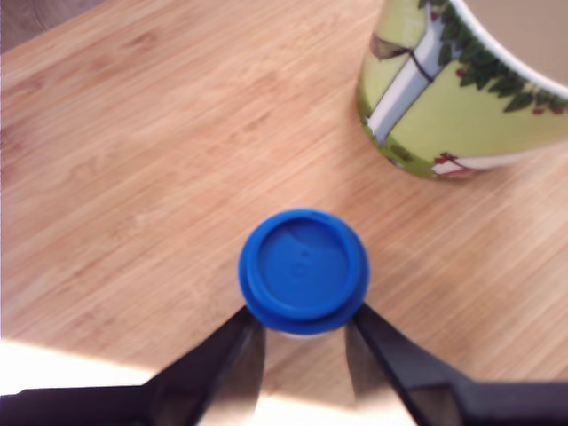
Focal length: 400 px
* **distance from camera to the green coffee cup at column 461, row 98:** 4.1 inches
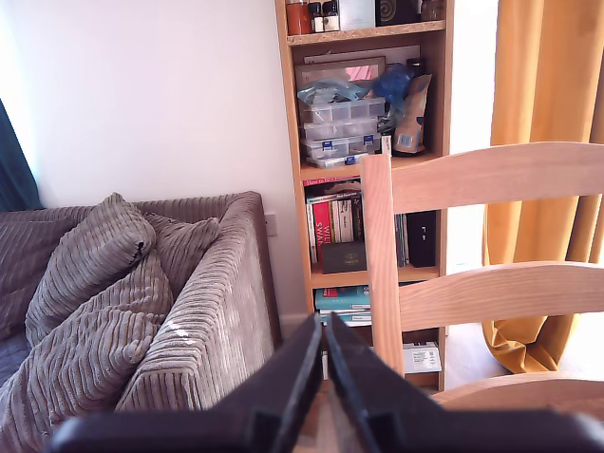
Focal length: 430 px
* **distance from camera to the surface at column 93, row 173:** 53.1 inches
